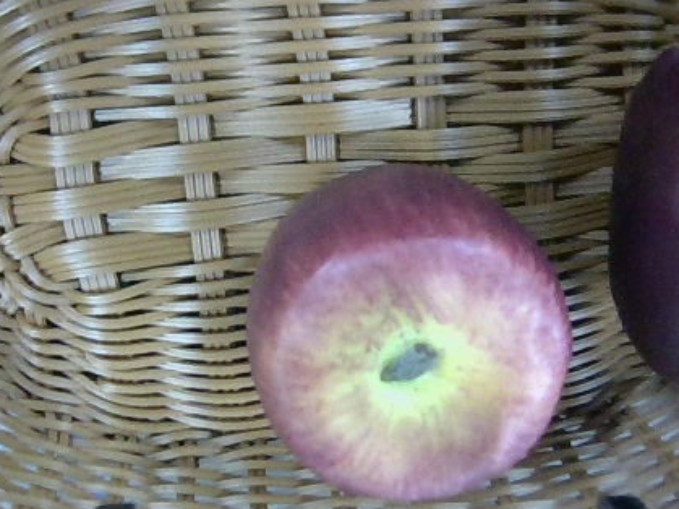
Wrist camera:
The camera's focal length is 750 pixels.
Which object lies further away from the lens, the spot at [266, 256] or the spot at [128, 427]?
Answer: spot at [128, 427]
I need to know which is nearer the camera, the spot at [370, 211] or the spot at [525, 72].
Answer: spot at [370, 211]
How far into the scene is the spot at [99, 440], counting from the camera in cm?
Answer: 22.5
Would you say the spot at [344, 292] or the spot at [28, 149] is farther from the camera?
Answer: spot at [28, 149]
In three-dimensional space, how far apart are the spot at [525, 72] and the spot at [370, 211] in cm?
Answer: 7.4
